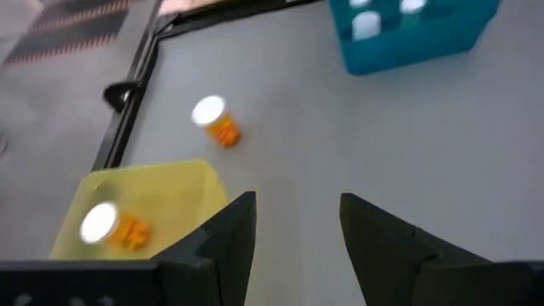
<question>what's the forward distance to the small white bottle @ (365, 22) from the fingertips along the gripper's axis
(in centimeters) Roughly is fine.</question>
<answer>29 cm</answer>
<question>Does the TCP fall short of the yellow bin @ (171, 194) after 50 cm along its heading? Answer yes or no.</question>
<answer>No</answer>
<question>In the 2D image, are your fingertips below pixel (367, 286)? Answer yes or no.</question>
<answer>No</answer>
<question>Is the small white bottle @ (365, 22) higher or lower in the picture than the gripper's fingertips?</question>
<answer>Higher</answer>
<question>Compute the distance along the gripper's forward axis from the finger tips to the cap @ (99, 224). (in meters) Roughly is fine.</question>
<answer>0.18 m</answer>
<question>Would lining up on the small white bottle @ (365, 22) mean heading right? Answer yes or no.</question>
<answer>Yes</answer>
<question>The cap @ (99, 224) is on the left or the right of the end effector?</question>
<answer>Left</answer>
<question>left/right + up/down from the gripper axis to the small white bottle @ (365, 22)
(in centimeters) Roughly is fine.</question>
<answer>Right: 11 cm, up: 10 cm</answer>
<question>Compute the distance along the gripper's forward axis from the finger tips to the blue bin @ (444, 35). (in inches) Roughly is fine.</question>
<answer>11 in</answer>
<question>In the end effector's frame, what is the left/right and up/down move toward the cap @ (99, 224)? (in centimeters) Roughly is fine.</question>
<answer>Left: 22 cm, down: 13 cm</answer>
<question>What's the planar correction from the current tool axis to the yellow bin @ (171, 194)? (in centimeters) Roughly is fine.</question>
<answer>Left: 16 cm, down: 13 cm</answer>
